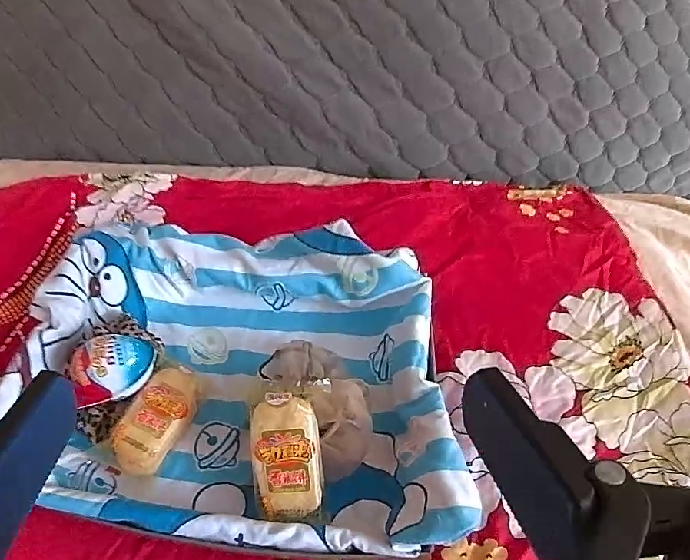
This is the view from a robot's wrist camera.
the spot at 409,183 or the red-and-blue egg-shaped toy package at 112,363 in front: the red-and-blue egg-shaped toy package at 112,363
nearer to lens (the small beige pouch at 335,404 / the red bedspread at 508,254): the small beige pouch
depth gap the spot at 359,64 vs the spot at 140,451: 23.3 cm
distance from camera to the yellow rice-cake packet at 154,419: 29.6 cm
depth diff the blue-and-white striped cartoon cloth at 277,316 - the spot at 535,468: 31.6 cm
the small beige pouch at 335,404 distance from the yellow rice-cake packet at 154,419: 12.4 cm
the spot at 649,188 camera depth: 62.1 cm
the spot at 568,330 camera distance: 38.8 cm
